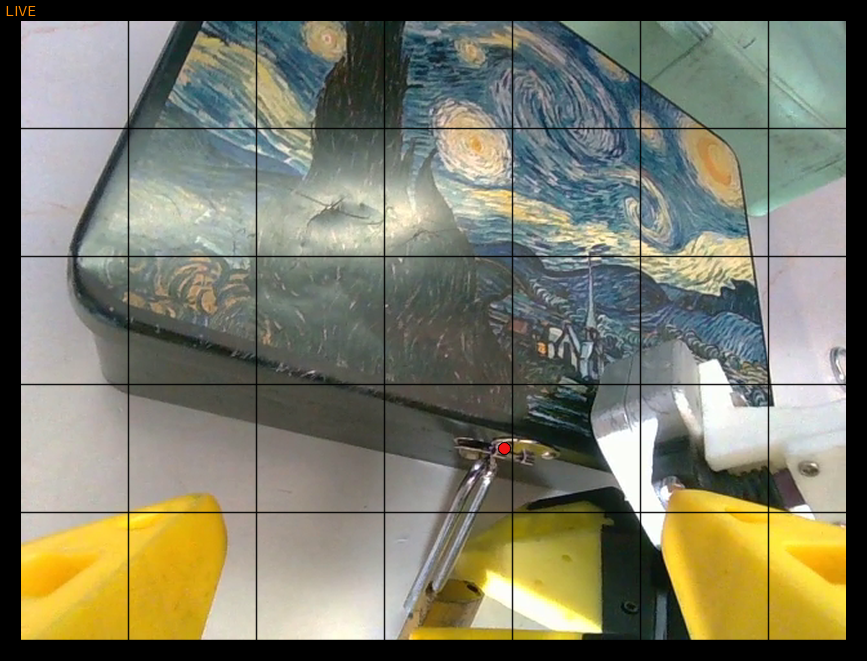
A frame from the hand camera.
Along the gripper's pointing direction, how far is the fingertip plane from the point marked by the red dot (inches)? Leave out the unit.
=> 2.1
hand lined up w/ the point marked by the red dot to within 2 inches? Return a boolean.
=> True
